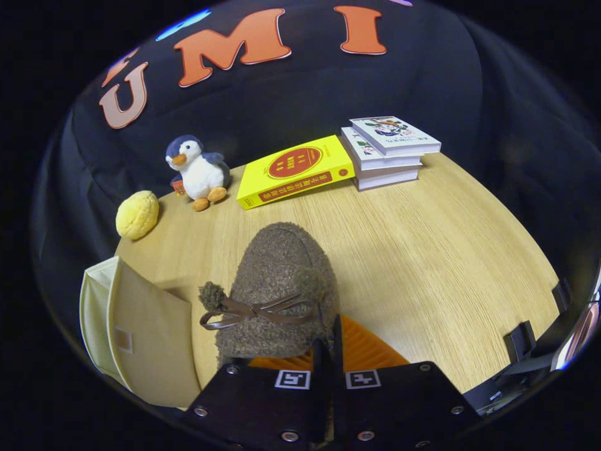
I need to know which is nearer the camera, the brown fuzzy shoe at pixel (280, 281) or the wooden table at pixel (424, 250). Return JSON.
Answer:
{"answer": "brown fuzzy shoe"}
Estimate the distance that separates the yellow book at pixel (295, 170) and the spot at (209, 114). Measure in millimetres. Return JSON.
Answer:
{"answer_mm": 422}
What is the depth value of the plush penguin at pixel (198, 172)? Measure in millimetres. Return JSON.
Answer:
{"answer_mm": 479}
